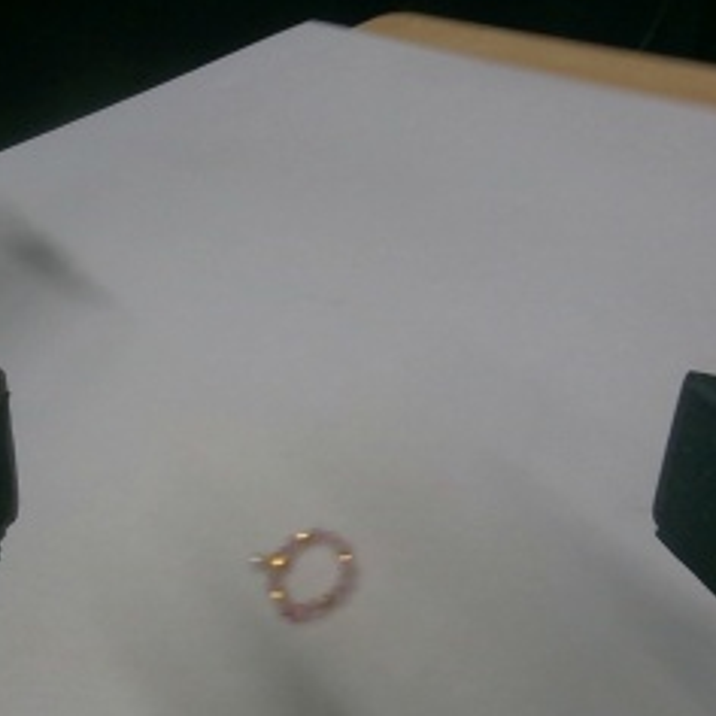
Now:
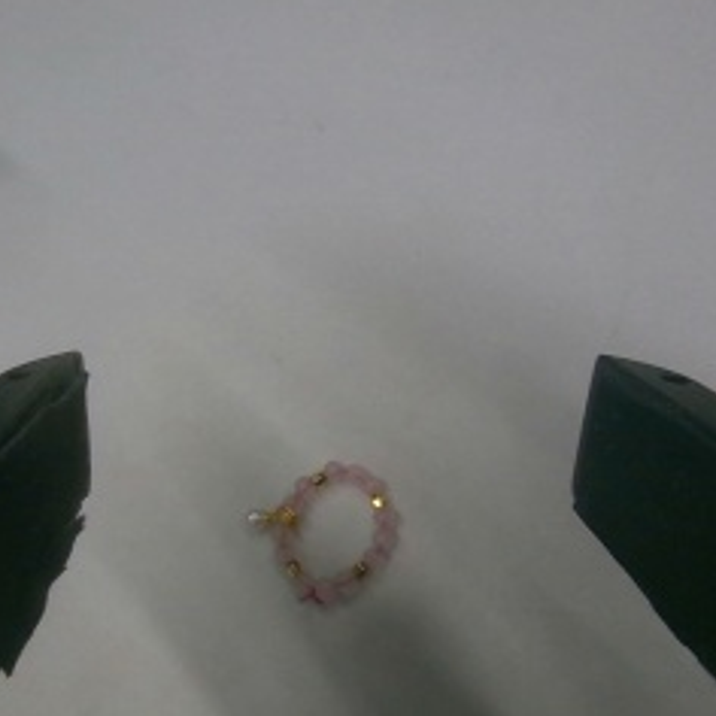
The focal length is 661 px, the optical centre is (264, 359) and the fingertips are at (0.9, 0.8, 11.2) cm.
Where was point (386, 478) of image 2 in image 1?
[355, 542]
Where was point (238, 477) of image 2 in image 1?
[246, 531]
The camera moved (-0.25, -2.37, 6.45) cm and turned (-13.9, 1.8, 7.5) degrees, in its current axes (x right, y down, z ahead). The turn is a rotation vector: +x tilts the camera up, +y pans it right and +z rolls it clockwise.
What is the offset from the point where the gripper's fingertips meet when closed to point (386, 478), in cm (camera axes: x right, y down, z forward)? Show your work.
Match in image 1: (355, 542)
Lens distortion: small
With the camera's turn undone = (355, 542) rotated by (13.9, -1.8, -7.5) degrees = (343, 366)
Disparity in y = 366 - 478 = -112 px
Pixels from centre = 366 - 359 = 7 px
Depth = (focal length * move down - pixels from centre * move ahead) / disparity = (661 * (-2.37) - 7 * 6.45) / (-112) = (-1566.57 - 45.15) / (-112) = -1611.72 / (-112) = 14.4 cm
Right of the camera = (x - centre x) * depth / focal length = (386 - 264) * 14.4 / 661 = 2.7 cm
Down from the camera = (y - centre y) * depth / focal length = (478 - 359) * 14.4 / 661 = 2.6 cm
Offset = (right, down, depth) - fingertips = (2.7, 2.6, 14.4) - (0.9, 0.8, 11.2) = (1.8, 1.8, 3.2) cm
Between the fingers? no
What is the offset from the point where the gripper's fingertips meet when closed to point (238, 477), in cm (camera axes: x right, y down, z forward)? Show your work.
Match in image 1: (246, 531)
Lens distortion: small
With the camera's turn undone = (246, 531) rotated by (13.9, -1.8, -7.5) degrees = (238, 370)
Disparity in y = 370 - 477 = -107 px
Pixels from centre = 370 - 359 = 11 px
Depth = (focal length * move down - pixels from centre * move ahead) / disparity = (661 * (-2.37) - 11 * 6.45) / (-107) = (-1566.57 - 70.95) / (-107) = -1637.52 / (-107) = 15.3 cm
Right of the camera = (x - centre x) * depth / focal length = (238 - 264) * 15.3 / 661 = -0.6 cm
Down from the camera = (y - centre y) * depth / focal length = (477 - 359) * 15.3 / 661 = 2.7 cm
Offset = (right, down, depth) - fingertips = (-0.6, 2.7, 15.3) - (0.9, 0.8, 11.2) = (-1.5, 1.9, 4.1) cm
Between the fingers? no
